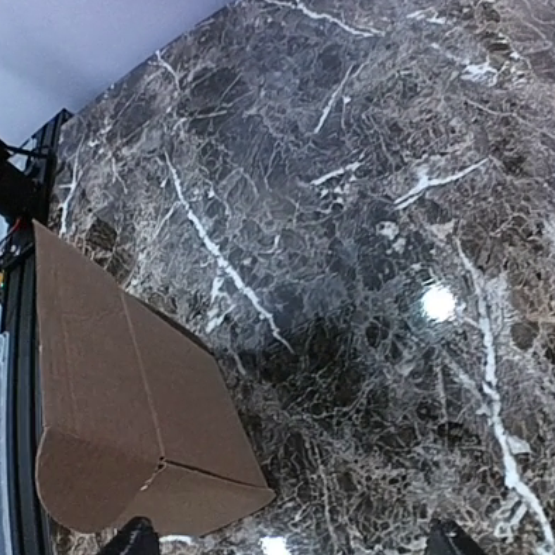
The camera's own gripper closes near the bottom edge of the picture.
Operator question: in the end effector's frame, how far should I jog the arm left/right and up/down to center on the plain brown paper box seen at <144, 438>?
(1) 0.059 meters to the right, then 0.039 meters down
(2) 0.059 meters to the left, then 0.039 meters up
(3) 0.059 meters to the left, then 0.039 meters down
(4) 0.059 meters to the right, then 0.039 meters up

3

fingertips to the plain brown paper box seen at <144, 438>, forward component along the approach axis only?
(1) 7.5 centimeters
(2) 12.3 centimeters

1

